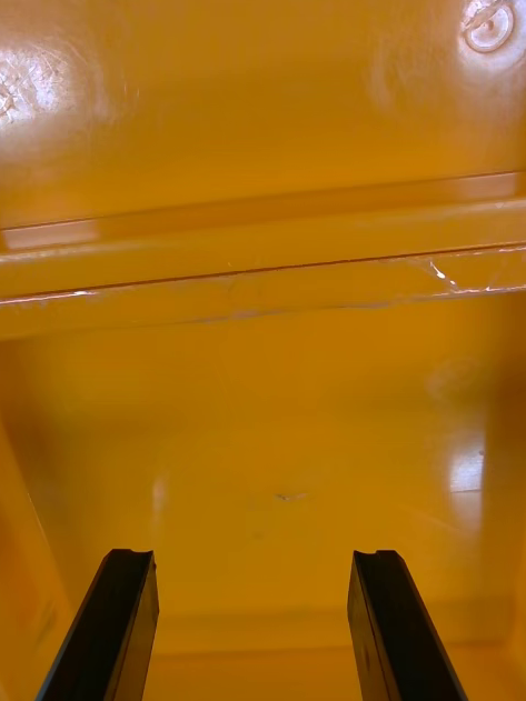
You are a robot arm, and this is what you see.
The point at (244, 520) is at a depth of 26.8 cm.
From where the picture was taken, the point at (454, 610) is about 29.6 cm away.
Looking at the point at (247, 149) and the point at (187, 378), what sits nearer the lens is the point at (247, 149).
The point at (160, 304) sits 15.2 cm from the camera.
